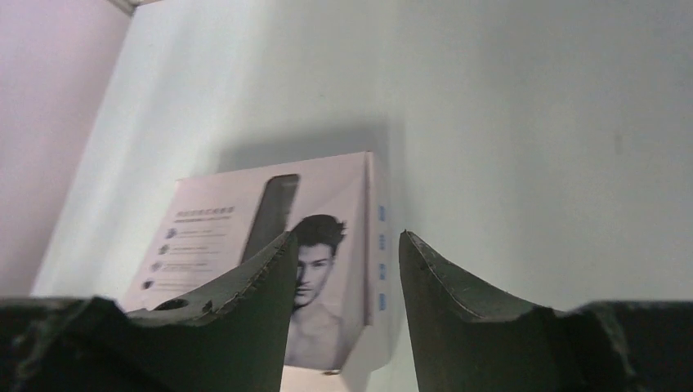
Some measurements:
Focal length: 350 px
Input: In a straight line, how far is the white box at pixel (x=319, y=198) from the fingertips, in centimeters?
Output: 19.6
